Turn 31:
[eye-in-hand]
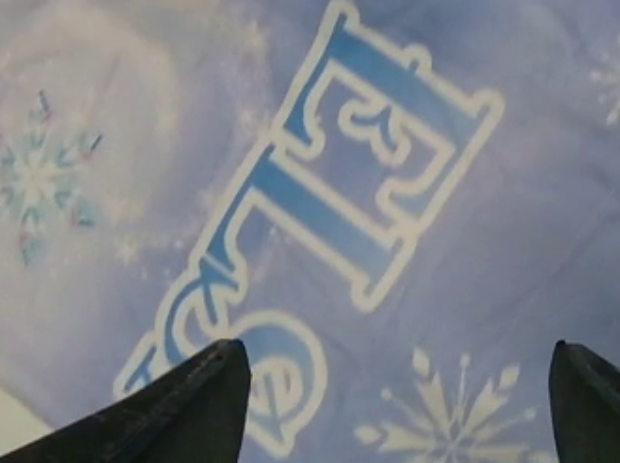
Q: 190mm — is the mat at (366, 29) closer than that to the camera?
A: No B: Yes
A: A
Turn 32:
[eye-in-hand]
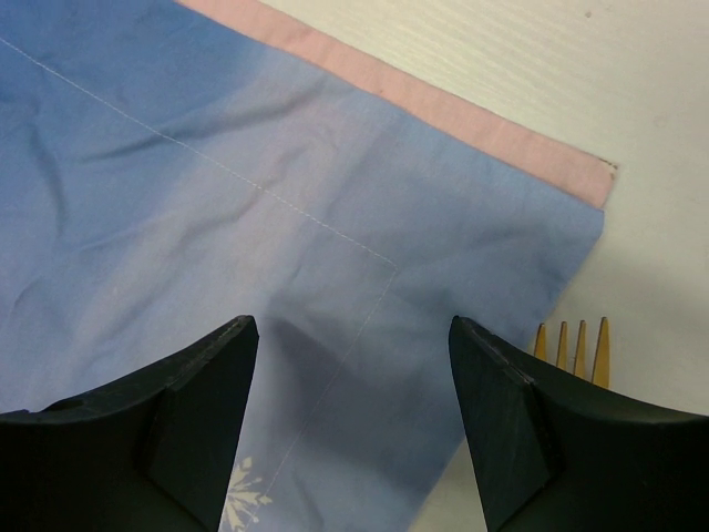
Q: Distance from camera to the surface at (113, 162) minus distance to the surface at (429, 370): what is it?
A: 25mm
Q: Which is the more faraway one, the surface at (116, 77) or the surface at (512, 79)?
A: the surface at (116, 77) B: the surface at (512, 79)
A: A
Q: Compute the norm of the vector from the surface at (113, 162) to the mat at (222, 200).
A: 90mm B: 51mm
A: B
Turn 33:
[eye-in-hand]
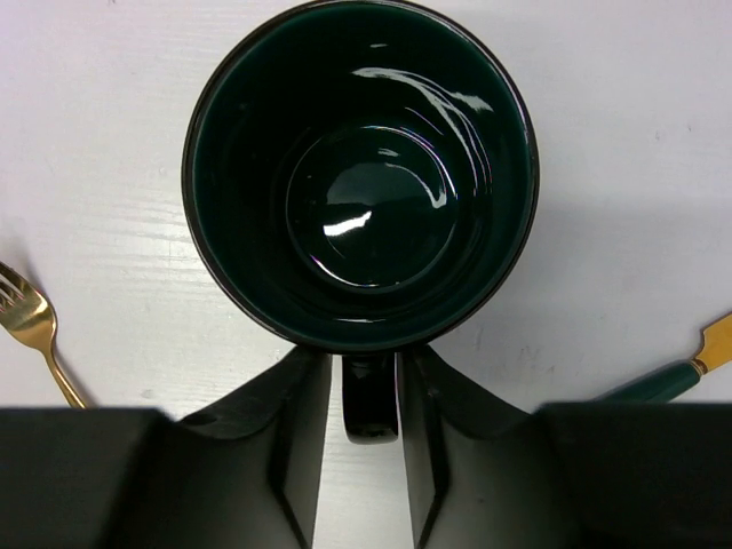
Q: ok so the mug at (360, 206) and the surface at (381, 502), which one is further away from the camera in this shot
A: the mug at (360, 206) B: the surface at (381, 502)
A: B
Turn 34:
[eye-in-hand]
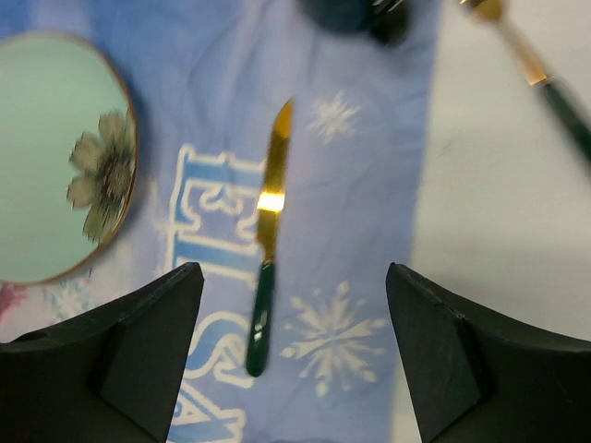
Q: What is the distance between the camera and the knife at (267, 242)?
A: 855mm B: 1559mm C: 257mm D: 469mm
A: C
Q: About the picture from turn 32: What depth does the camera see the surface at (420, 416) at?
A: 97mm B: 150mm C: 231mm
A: B
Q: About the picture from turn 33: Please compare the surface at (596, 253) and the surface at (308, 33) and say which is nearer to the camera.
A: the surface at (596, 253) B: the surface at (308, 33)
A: B
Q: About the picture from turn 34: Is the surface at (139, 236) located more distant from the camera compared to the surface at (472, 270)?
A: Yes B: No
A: A
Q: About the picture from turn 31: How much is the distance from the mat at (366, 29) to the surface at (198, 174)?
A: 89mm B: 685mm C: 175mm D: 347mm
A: A
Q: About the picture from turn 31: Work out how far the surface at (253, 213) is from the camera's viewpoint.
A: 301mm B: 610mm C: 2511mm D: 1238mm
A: A
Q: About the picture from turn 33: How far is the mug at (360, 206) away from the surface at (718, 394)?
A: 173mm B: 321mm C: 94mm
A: A
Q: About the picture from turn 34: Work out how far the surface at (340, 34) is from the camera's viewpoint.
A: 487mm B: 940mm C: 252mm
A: C
